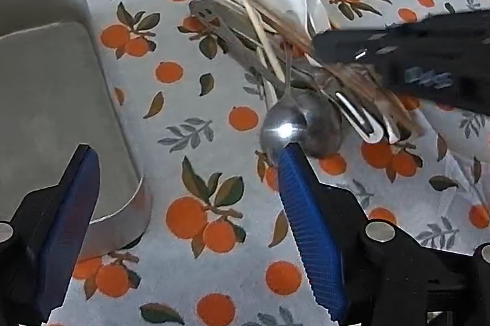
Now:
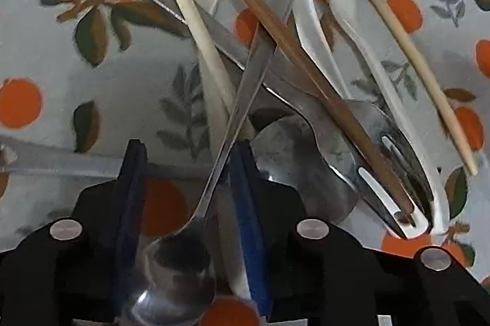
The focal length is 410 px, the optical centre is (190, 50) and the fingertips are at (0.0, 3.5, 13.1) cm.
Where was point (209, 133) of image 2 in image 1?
[268, 89]
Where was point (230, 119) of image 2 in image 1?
[282, 82]
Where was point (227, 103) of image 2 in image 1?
[279, 76]
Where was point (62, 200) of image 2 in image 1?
[193, 114]
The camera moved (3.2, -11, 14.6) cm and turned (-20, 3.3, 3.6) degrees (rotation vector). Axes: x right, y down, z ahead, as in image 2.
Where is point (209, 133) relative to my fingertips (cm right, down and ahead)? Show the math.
Same point in image 1: (268, 89)
Lens distortion: small
Corrected for the turn = (268, 89) rotated by (20, -3.3, -3.6) degrees = (243, -61)
Parallax in y = -61 - 133 = -194 px
Pixels from centre = -61 - 50 = -111 px
Depth = (focal length * move down - pixels from centre * move ahead) / parallax = (410 * (-11) - (-111) * 14.6) / (-194) = (-4510 - (-1620.6)) / (-194) = -2889.4 / (-194) = 14.9 cm
Right of the camera = (x - centre x) * depth / focal length = (209 - 190) * 14.9 / 410 = 0.7 cm
Down from the camera = (y - centre y) * depth / focal length = (133 - 50) * 14.9 / 410 = 3.0 cm
Offset = (right, down, depth) - fingertips = (0.7, 3.0, 14.9) - (0.0, 3.5, 13.1) = (0.7, -0.5, 1.8) cm
Would the fingertips close on that exact spot? no
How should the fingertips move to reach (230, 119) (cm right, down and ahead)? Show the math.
Same point in image 1: (282, 82)
Lens distortion: small
Corrected for the turn = (282, 82) rotated by (20, -3.3, -3.6) degrees = (257, -69)
Parallax in y = -69 - 119 = -188 px
Pixels from centre = -69 - 50 = -119 px
Depth = (focal length * move down - pixels from centre * move ahead) / parallax = (410 * (-11) - (-119) * 14.6) / (-188) = (-4510 - (-1737.4)) / (-188) = -2772.6 / (-188) = 14.7 cm
Right of the camera = (x - centre x) * depth / focal length = (230 - 190) * 14.7 / 410 = 1.4 cm
Down from the camera = (y - centre y) * depth / focal length = (119 - 50) * 14.7 / 410 = 2.5 cm
Offset = (right, down, depth) - fingertips = (1.4, 2.5, 14.7) - (0.0, 3.5, 13.1) = (1.4, -1.0, 1.6) cm
Would the fingertips close on that exact spot? no
